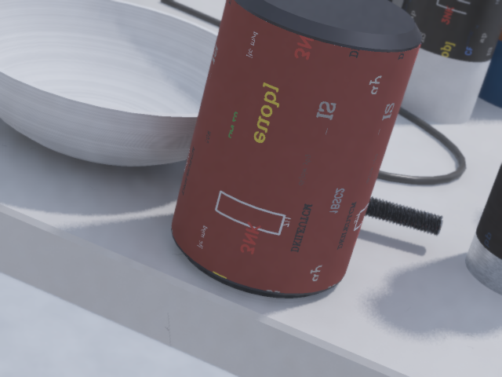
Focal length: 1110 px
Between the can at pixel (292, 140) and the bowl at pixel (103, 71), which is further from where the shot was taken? The bowl.
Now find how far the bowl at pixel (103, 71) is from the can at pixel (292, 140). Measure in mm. Approximately 196 mm.
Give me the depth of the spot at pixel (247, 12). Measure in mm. Approximately 390 mm.
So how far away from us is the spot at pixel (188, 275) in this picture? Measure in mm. Approximately 428 mm.
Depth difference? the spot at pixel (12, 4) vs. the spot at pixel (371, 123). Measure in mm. Approximately 139 mm.
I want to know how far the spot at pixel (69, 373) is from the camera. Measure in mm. Approximately 1643 mm.
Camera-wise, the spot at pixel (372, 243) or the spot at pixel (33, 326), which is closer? The spot at pixel (372, 243).
